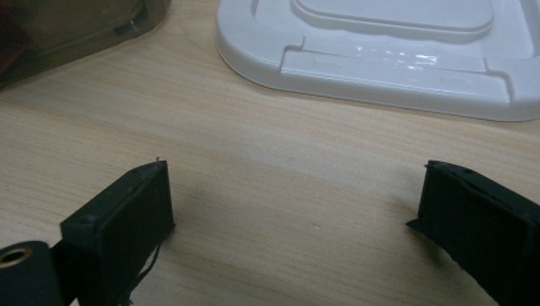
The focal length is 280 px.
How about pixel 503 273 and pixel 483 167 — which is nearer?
pixel 503 273

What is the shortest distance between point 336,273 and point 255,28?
10.7 cm

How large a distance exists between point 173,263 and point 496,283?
0.292 feet

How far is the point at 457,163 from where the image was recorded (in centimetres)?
10.8

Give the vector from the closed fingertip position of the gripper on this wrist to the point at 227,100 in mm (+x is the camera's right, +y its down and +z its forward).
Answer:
(-28, -30, 12)

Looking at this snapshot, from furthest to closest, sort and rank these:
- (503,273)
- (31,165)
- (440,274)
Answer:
1. (31,165)
2. (440,274)
3. (503,273)

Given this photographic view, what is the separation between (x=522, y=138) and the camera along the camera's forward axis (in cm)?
11.3

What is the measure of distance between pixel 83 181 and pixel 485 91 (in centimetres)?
16.5

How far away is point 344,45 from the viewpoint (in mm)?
130

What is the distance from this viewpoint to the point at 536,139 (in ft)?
0.37

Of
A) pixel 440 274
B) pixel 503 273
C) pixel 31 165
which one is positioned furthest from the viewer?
pixel 31 165

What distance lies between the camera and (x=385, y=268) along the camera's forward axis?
9.1cm

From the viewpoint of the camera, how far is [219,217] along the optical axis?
0.327ft

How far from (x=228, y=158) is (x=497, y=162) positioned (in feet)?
0.35

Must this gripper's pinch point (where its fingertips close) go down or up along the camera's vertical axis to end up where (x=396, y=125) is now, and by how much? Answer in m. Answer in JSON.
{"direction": "up", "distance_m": 0.018}

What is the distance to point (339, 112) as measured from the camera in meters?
0.12

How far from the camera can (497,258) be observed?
0.06 m

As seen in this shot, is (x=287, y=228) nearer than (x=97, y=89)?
Yes

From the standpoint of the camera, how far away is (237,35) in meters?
0.12

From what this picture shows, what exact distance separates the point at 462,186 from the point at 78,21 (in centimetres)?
17.8

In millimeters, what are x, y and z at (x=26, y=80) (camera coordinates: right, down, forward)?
(-117, -34, 132)

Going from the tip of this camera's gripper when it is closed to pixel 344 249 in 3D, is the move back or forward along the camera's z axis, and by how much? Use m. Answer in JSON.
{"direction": "back", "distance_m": 0.018}

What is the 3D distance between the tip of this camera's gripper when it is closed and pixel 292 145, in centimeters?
0.9

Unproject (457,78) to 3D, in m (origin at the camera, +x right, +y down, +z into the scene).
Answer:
(0.079, -0.031, 0.115)

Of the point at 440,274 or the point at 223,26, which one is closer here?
the point at 440,274

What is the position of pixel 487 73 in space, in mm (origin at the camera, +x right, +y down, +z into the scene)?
(92, -34, 116)

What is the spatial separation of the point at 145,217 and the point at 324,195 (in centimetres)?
6.1
